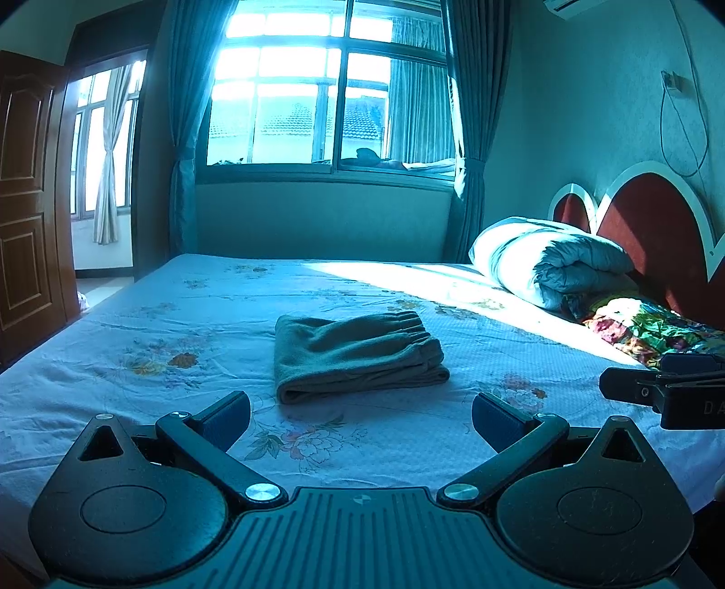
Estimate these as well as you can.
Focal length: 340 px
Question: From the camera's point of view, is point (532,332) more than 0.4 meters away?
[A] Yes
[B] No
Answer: [A] Yes

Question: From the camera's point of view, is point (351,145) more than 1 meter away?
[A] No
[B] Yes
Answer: [B] Yes

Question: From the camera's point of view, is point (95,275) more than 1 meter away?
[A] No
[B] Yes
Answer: [B] Yes

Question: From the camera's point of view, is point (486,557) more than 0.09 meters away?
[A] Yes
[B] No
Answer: [B] No

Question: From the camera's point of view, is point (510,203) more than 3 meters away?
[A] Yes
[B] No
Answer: [B] No

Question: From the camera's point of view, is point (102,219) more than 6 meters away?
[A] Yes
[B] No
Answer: [B] No

